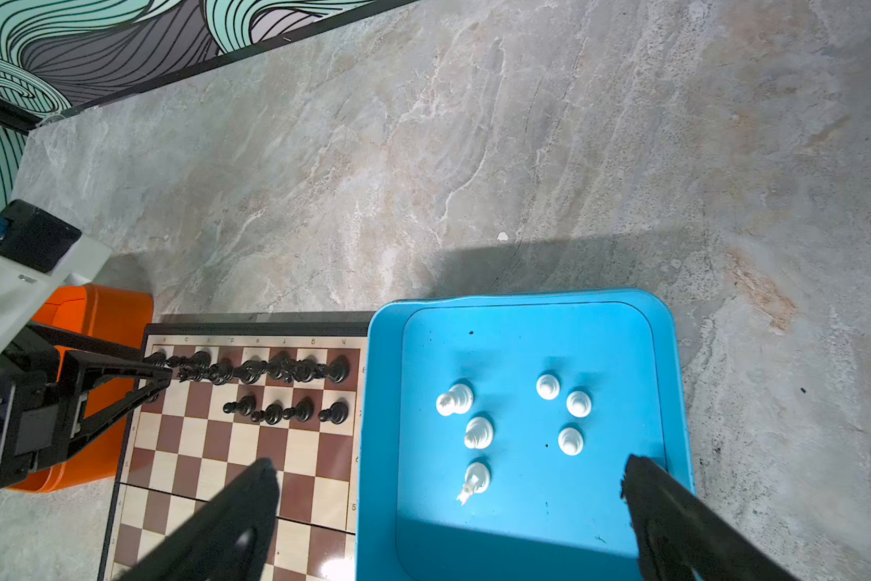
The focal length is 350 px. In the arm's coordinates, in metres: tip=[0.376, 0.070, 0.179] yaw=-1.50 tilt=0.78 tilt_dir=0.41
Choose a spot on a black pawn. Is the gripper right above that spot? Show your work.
Black pawn: at (336, 412)
Spot straight below the gripper: (519, 414)
Gap right in the picture ≈ -0.140 m
Gap up in the picture ≈ -0.002 m
Picture right, in the arm's axes = (cos(yaw), sin(yaw)) = (cos(-1.50), sin(-1.50)) = (0.071, -0.997)
Picture up, in the arm's axes = (-sin(yaw), cos(yaw)) = (0.997, 0.071)
Move = gap right · picture right + gap up · picture up = -0.140 · (0.071, -0.997) + (-0.002) · (0.997, 0.071) = (-0.012, 0.139) m
Target = tip + move = (0.376, 0.070) + (-0.012, 0.139) = (0.364, 0.209) m
Distance to move = √((-0.012)² + 0.139²) = 0.140 m
Lined up (within 0.02 m)? 0.140 ≥ 0.02, so no
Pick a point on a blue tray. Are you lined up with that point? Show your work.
Blue tray: at (544, 534)
Spot straight below the gripper: (519, 414)
Gap right in the picture ≈ 0.012 m
Gap up in the picture ≈ -0.070 m
Picture right, in the arm's axes = (cos(yaw), sin(yaw)) = (cos(-1.50), sin(-1.50)) = (0.071, -0.997)
Picture up, in the arm's axes = (-sin(yaw), cos(yaw)) = (0.997, 0.071)
Move = gap right · picture right + gap up · picture up = 0.012 · (0.071, -0.997) + (-0.070) · (0.997, 0.071) = (-0.069, -0.017) m
Target = tip + move = (0.376, 0.070) + (-0.069, -0.017) = (0.307, 0.053) m
Distance to move = √((-0.069)² + (-0.017)²) = 0.071 m
Lined up (within 0.02 m)? 0.071 ≥ 0.02, so no
